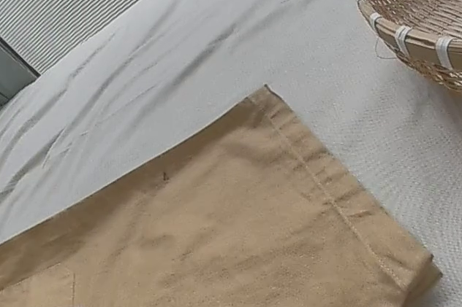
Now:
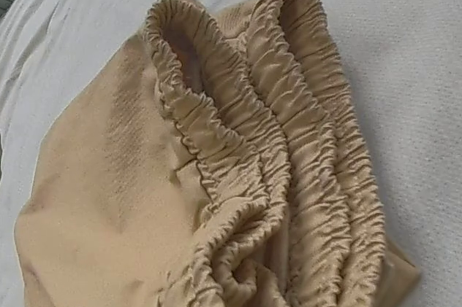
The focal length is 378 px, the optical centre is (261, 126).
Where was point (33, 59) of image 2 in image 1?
[29, 180]
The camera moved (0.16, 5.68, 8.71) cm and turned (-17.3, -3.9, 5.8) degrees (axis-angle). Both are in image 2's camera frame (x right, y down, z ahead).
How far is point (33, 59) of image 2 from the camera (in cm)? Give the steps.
In image 1: (29, 180)
Lens distortion: too large to triangulate
Estimated depth ≈ 56.2 cm
